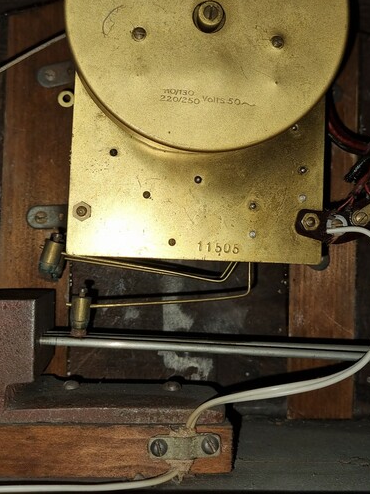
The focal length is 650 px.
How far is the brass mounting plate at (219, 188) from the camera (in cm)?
22.0
